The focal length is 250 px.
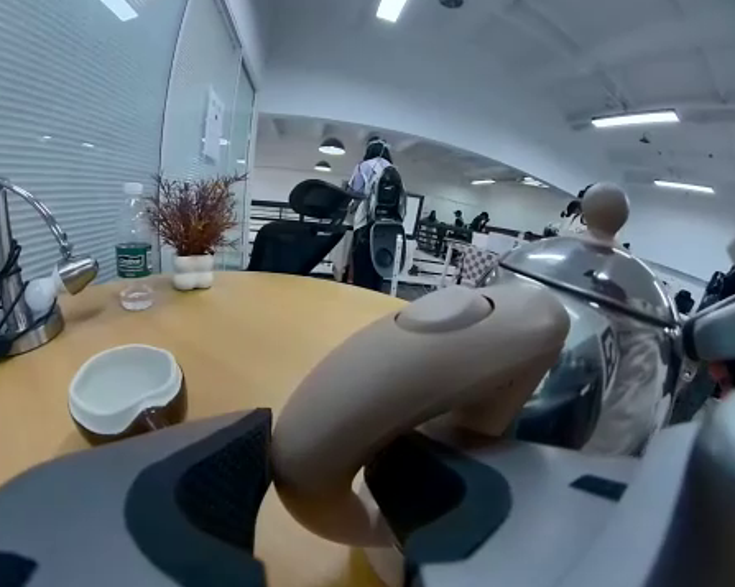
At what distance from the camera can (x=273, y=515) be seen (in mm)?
131

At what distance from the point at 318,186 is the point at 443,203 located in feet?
13.818

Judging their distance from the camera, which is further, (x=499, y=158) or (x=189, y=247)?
(x=499, y=158)

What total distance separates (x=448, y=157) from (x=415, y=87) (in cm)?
160.8

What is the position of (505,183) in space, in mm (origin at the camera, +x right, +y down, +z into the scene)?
(2817, -2166, 4598)

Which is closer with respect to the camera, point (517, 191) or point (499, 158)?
point (499, 158)

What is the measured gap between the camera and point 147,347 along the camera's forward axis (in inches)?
6.70

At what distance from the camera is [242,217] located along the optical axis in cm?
254.6

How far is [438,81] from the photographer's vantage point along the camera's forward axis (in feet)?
9.246

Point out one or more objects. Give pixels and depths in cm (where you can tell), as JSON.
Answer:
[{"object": "white notice", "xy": [214, 109], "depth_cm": 126.8}, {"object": "glazed partition", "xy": [186, 56]}]

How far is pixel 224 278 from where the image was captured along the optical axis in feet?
1.912

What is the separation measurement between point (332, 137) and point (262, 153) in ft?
4.035

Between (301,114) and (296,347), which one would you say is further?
(301,114)

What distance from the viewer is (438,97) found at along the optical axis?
114.65 inches

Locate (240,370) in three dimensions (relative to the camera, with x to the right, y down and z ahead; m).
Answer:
(-0.155, 0.098, 0.275)

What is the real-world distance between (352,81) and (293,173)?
5.851 ft

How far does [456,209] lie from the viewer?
457.0 centimetres

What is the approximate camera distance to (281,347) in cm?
34.5
